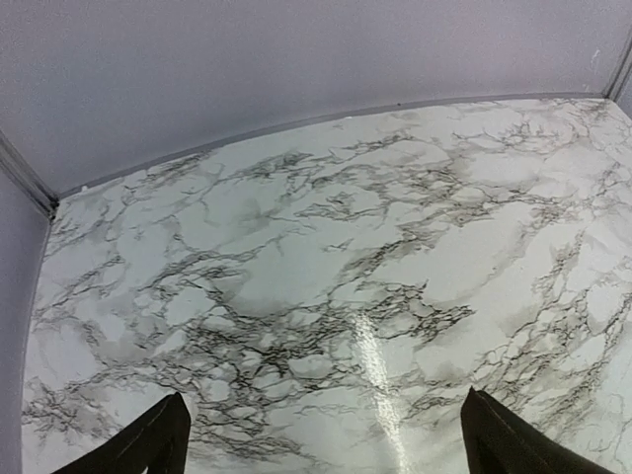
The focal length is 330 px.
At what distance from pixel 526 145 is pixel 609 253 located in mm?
197

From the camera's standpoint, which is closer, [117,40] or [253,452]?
[253,452]

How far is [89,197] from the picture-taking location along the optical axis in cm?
44.3

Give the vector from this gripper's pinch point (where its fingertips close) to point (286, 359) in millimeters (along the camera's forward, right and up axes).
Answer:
(199, -34, -53)

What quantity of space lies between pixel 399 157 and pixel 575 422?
369mm

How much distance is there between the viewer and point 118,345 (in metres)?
0.31

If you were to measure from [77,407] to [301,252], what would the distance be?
31.5 cm

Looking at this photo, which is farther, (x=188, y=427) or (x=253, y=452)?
(x=253, y=452)

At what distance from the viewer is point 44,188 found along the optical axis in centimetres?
45.5

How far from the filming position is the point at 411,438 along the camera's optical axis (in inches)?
9.58

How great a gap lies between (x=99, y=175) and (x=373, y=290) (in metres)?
0.48

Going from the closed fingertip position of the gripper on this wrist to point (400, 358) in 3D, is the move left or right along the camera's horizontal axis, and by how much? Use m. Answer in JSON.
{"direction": "right", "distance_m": 0.069}

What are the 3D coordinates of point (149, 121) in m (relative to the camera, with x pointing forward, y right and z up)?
(0.427, -0.256, 0.180)

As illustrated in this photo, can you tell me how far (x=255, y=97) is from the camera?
44.1 cm

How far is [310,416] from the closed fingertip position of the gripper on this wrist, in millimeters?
195

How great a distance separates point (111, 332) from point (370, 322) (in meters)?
0.29

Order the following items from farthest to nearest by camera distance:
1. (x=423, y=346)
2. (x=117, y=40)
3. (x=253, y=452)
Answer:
(x=117, y=40) → (x=423, y=346) → (x=253, y=452)

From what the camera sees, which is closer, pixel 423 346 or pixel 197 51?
pixel 423 346

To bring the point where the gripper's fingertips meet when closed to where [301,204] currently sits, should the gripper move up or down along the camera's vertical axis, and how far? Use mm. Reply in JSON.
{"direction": "up", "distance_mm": 98}

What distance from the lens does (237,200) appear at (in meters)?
0.40

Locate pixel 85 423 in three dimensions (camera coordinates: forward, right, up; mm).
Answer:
(261, -256, -194)

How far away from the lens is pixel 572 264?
310 millimetres

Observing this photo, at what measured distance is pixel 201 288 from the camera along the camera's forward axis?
33.9cm

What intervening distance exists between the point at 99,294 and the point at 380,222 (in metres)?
0.35

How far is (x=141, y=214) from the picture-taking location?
1.334 ft

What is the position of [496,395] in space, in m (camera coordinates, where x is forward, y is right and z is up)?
(0.252, 0.157, -0.137)

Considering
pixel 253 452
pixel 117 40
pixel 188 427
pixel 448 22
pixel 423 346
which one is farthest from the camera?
pixel 448 22
